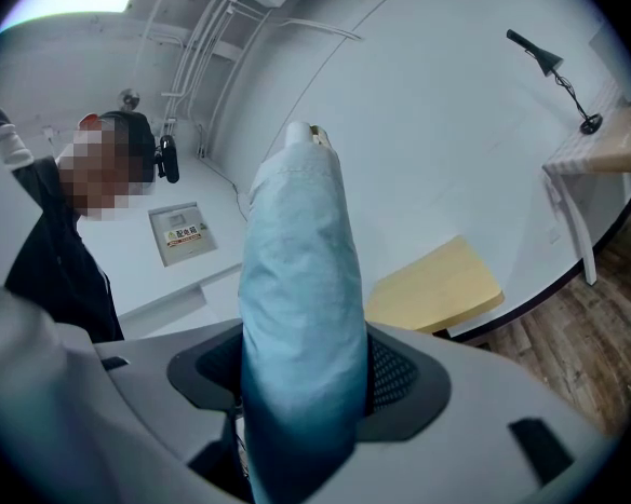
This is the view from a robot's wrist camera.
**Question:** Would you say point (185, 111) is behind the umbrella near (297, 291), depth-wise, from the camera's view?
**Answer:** Yes

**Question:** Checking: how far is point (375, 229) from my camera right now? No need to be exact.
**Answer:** 1033 mm

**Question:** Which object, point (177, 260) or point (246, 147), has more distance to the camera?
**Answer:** Point (246, 147)

